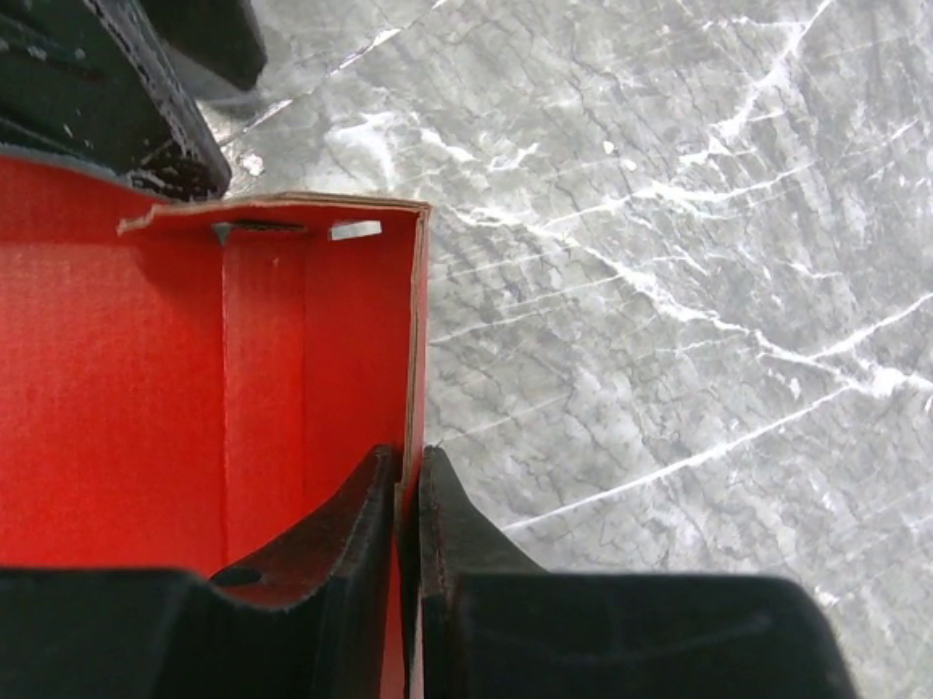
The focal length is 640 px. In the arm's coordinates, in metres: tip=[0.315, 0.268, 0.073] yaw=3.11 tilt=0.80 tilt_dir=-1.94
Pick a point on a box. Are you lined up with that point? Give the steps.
Box: pixel (147, 379)
Spot straight below the gripper: (358, 419)
Offset right in the image ≈ -0.062 m
Offset up in the image ≈ 0.015 m
Image right, in the arm's axes = (cos(yaw), sin(yaw)) = (cos(3.11), sin(3.11)) = (-1.000, 0.032)
Image up, in the arm's axes = (-sin(yaw), cos(yaw)) = (-0.032, -1.000)
Move = offset right × image right + offset up × image up = -0.062 × (-1.000, 0.032) + 0.015 × (-0.032, -1.000) = (0.062, -0.017) m
Target = tip + move = (0.315, 0.268) + (0.062, -0.017) = (0.377, 0.251) m
Length of the move = √(0.062² + (-0.017)²) = 0.064 m
Lined up (within 0.02 m)? 0.064 ≥ 0.02, so no
